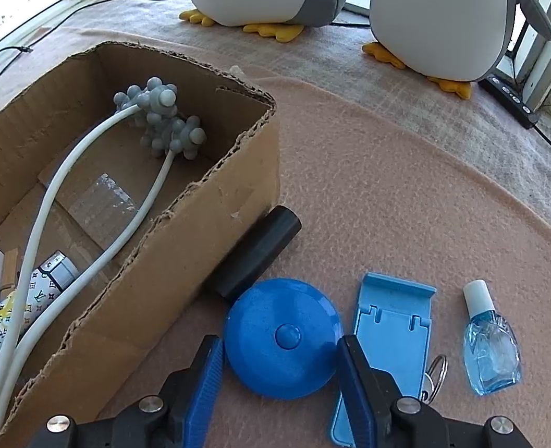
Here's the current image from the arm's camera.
<question>How far away does the round blue tape measure at 284,338 sit from the point where this was shot (centimetres)? A rough figure will do. Spell it out.</question>
<answer>Eleven centimetres</answer>
<question>Is the pink cloth at 434,191 less than 8 centimetres away from where the picture was taken?</question>
<answer>No</answer>
<question>How far from the camera would you say the black tube at 258,252 is (centimetres)? A rough figure will do. Spell it out.</question>
<answer>Fourteen centimetres</answer>
<question>Estimate the camera's range to the surface at 105,299. Report lengths in centimetres. A rough figure will do. Spell it out.</question>
<answer>Eight centimetres</answer>
